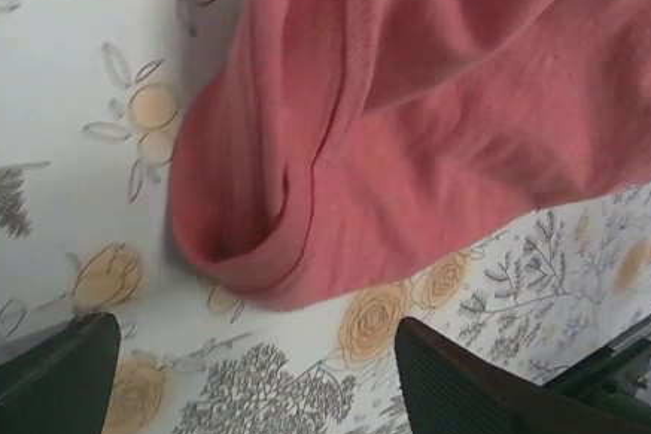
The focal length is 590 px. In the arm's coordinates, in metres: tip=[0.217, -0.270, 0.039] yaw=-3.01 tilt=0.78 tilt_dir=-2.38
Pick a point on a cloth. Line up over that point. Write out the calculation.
Cloth: at (455, 64)
Going straight down, the gripper lands at: (199, 292)
Gap right in the picture ≈ 0.040 m
Gap up in the picture ≈ 0.064 m
Picture right, in the arm's axes = (cos(yaw), sin(yaw)) = (cos(-3.01), sin(-3.01)) = (-0.991, -0.131)
Picture up, in the arm's axes = (-sin(yaw), cos(yaw)) = (0.131, -0.991)
Move = gap right · picture right + gap up · picture up = 0.040 · (-0.991, -0.131) + 0.064 · (0.131, -0.991) = (-0.031, -0.069) m
Target = tip + move = (0.217, -0.270) + (-0.031, -0.069) = (0.186, -0.339) m
Distance to move = √((-0.031)² + (-0.069)²) = 0.076 m
Already lined up (within 0.02 m)? 0.076 ≥ 0.02, so no
